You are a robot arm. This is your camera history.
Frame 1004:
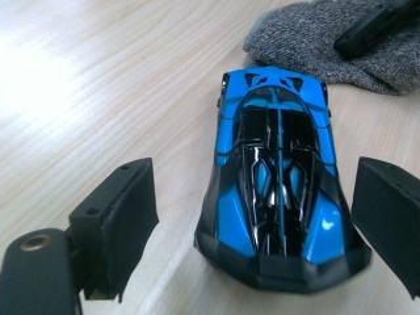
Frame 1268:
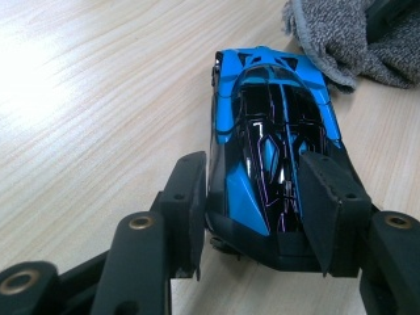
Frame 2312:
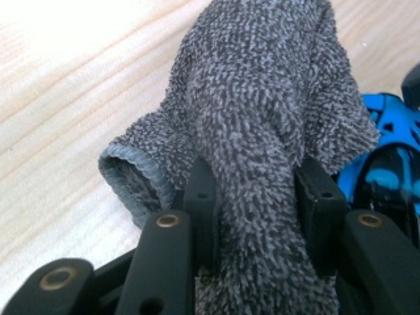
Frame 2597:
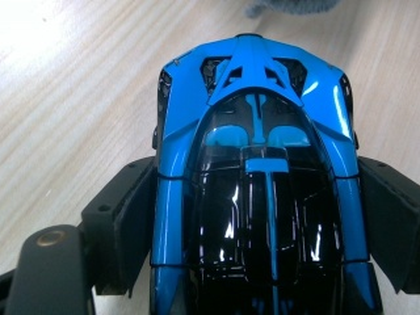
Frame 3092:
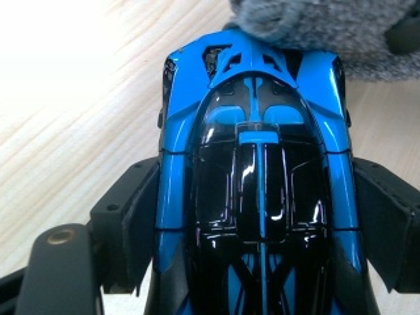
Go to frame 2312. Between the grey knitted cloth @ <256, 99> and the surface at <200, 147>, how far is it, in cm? 2
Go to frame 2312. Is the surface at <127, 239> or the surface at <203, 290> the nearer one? surface at <203, 290>
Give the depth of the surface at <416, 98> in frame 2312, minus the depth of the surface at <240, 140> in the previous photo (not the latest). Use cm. 4
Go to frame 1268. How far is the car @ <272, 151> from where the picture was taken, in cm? 10
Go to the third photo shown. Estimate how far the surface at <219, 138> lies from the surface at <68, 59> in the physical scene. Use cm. 11
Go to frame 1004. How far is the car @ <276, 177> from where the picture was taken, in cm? 13
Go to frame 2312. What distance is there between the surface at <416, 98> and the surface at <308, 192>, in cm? 9
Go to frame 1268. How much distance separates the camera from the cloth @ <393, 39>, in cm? 19
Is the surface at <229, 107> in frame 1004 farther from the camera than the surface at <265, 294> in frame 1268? yep
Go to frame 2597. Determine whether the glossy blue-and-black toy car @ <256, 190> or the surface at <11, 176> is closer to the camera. glossy blue-and-black toy car @ <256, 190>
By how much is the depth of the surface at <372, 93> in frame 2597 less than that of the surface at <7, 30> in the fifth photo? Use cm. 10
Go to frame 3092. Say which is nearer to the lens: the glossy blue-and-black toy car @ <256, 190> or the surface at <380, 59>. glossy blue-and-black toy car @ <256, 190>
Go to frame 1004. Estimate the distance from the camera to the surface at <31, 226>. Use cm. 15
